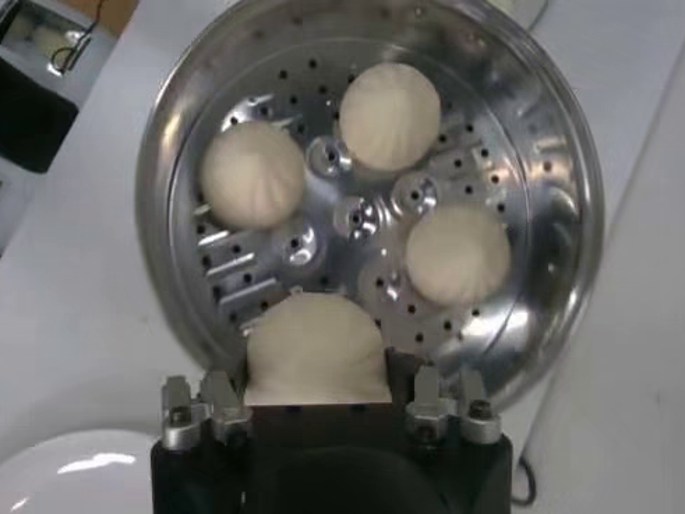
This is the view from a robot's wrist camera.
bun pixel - column 314, row 349
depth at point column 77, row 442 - 41.7 centimeters
